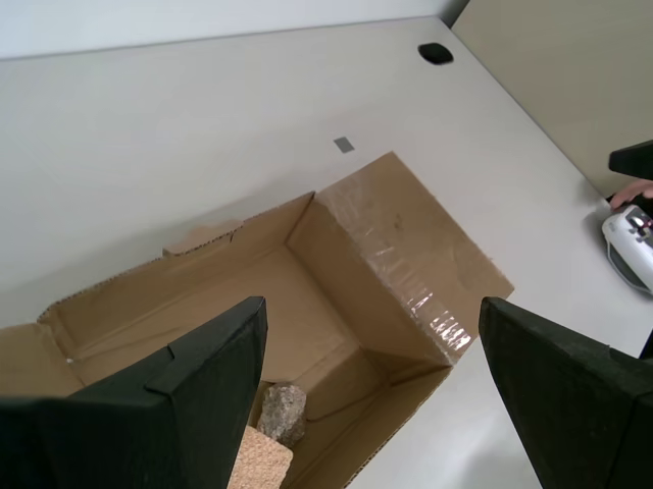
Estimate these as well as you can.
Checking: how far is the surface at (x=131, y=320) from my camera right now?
349 mm

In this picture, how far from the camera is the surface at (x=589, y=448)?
67 mm

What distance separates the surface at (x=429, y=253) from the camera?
341 mm

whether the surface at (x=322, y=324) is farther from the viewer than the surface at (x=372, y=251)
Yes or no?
yes

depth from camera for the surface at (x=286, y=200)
488 mm

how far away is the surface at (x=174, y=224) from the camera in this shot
417 mm

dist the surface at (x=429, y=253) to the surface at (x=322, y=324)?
145 mm

